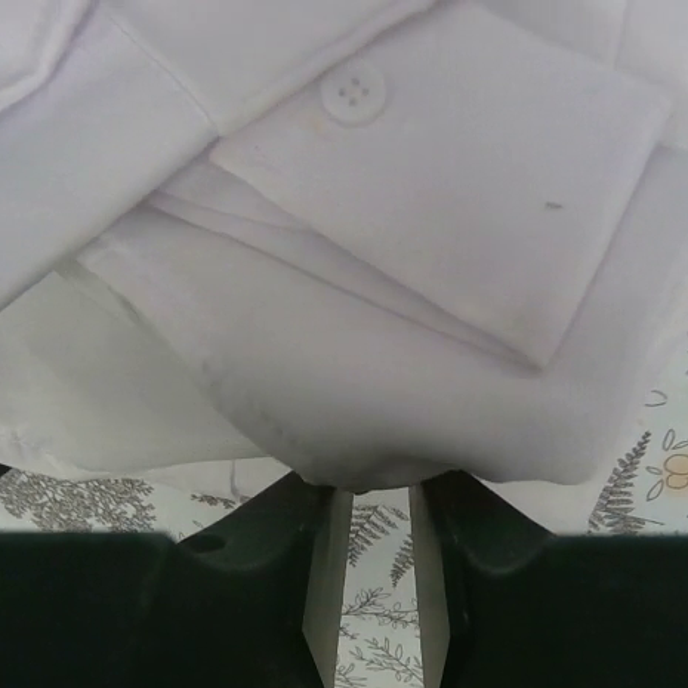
### The button at column 352, row 88: how wide, in inches?
0.5

